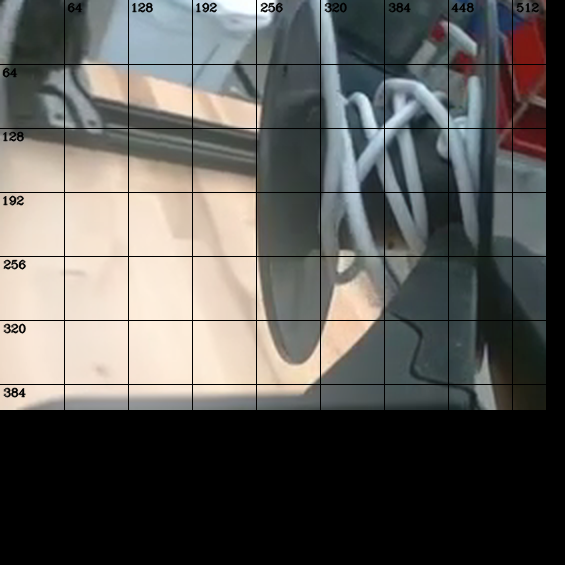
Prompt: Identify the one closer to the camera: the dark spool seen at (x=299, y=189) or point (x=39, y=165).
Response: The dark spool seen at (x=299, y=189).

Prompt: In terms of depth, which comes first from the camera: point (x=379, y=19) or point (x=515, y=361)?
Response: Point (x=515, y=361).

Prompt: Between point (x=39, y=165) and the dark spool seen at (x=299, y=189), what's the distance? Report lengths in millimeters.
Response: 576 mm.

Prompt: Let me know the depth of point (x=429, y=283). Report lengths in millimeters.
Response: 83 mm.

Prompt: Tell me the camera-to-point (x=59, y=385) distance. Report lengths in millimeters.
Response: 480 mm.

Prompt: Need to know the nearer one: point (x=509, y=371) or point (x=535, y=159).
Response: Point (x=509, y=371).

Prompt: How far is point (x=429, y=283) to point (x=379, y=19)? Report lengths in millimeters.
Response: 2445 mm.

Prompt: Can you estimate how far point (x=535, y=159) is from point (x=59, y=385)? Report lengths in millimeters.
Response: 3217 mm.

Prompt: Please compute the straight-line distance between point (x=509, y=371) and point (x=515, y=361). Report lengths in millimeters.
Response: 4 mm.

